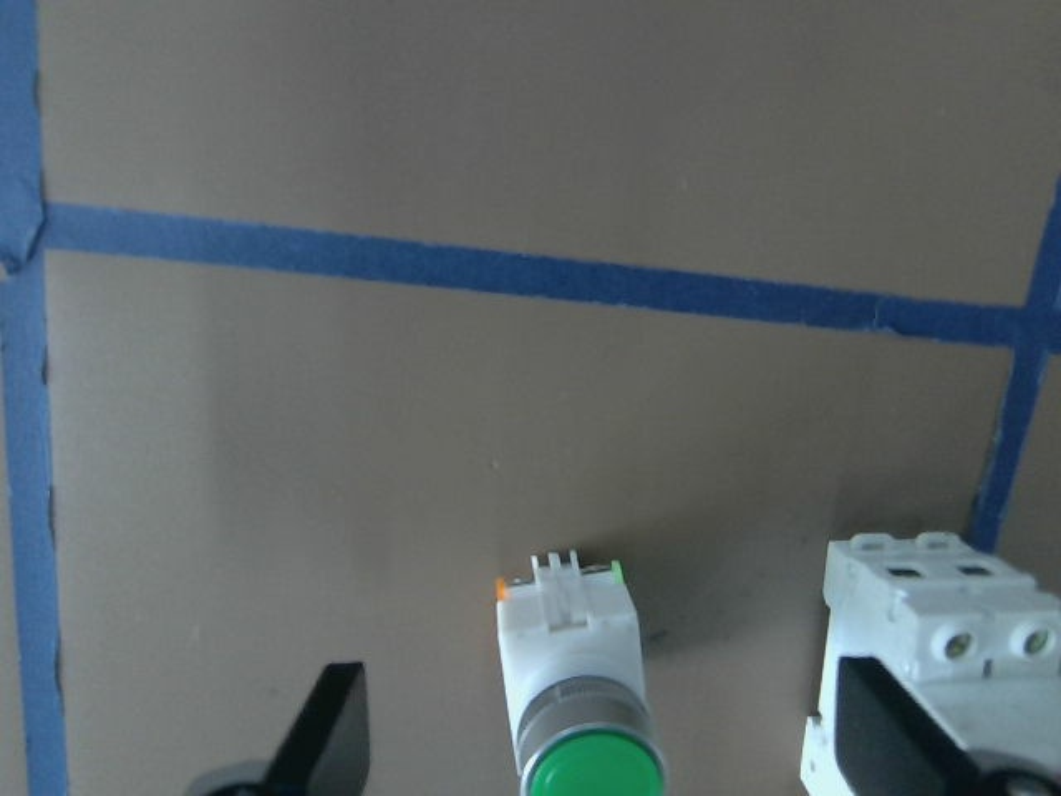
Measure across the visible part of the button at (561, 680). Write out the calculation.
True size ≈ 2.9 cm
Edges: (505, 689), (644, 668)
Apparent size = sqrt((644 - 505)^2 + (689 - 668)^2) = 141 px
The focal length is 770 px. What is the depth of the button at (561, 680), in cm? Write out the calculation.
Depth = focal length * true size / apparent size = 770 * 2.9 / 141 = 15.8 cm
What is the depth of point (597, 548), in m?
0.193
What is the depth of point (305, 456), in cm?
18.0
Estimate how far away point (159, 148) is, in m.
0.161
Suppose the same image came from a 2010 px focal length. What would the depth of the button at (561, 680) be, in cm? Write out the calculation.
Depth = focal length * true size / apparent size = 2010 * 2.9 / 141 = 41.3 cm
